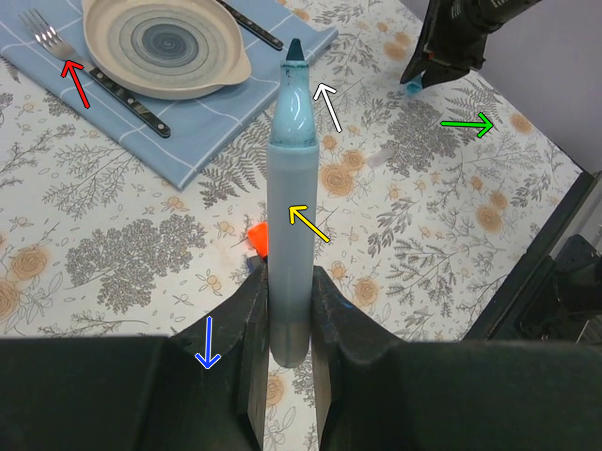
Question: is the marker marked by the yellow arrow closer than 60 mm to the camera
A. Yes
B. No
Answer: B

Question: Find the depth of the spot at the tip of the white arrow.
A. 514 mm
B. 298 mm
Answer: A

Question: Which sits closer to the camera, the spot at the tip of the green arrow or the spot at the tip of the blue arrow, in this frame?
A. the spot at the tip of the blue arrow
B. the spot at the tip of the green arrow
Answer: A

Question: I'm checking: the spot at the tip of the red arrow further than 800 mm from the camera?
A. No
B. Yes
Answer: A

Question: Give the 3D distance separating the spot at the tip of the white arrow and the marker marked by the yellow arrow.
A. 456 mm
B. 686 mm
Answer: A

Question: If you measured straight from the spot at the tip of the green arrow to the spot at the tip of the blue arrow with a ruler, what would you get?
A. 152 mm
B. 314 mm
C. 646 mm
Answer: C

